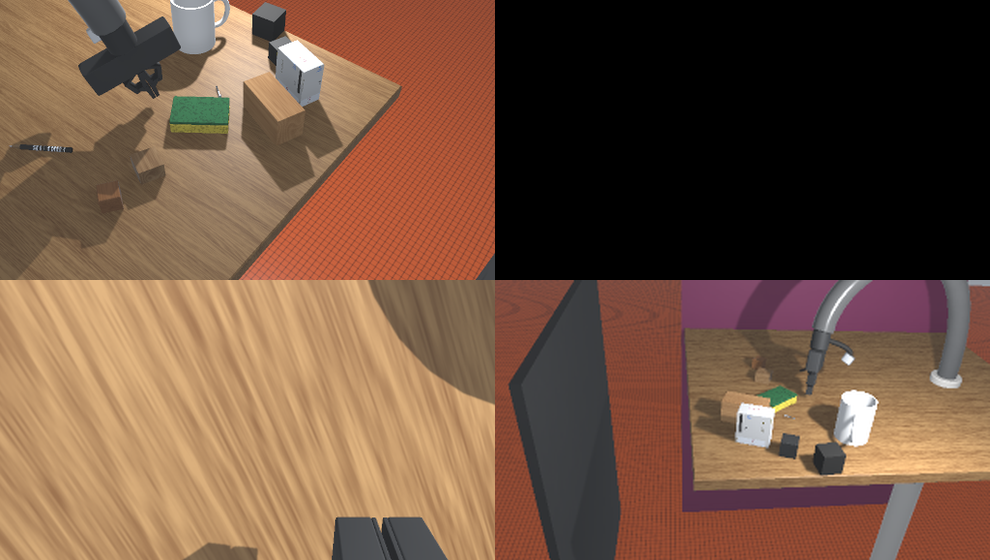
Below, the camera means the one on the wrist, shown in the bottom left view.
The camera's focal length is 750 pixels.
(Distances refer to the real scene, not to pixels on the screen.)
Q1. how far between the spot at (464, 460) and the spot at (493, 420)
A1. 0.9 cm

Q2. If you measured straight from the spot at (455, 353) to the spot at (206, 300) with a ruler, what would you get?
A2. 4.7 cm

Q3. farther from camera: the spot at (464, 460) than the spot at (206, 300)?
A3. yep

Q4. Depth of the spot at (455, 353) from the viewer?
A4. 13.1 cm

